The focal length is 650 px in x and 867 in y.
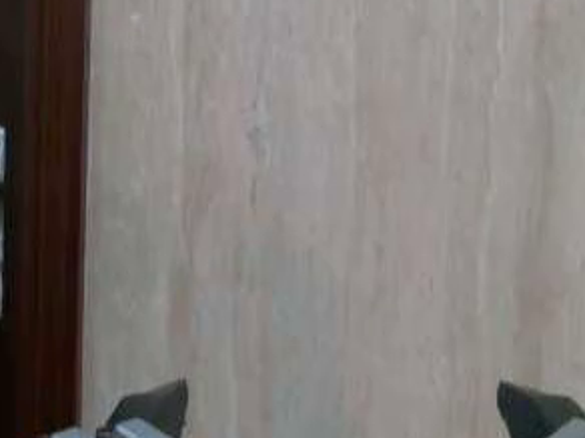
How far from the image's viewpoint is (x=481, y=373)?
0.64m

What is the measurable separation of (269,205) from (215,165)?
5.8cm

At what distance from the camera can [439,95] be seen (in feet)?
2.02

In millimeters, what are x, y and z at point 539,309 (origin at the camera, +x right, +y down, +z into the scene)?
(248, 67, 640)

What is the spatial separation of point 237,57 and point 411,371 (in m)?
0.28

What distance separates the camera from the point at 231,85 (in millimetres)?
605

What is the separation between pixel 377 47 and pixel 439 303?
19.7 cm

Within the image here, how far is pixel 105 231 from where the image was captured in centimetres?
61.0

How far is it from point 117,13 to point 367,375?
35.1cm

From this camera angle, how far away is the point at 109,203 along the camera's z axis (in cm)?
60.8

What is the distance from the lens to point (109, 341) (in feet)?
2.03

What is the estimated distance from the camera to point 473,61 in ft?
2.02

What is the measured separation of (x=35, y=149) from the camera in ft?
1.91

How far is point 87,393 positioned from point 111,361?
0.105 feet

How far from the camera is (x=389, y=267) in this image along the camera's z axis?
0.63 m

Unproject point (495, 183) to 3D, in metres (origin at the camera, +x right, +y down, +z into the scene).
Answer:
(0.201, -0.028, 0.627)

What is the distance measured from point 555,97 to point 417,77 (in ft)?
0.46

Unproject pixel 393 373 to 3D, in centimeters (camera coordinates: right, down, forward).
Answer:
(10.1, 11.2, 63.7)
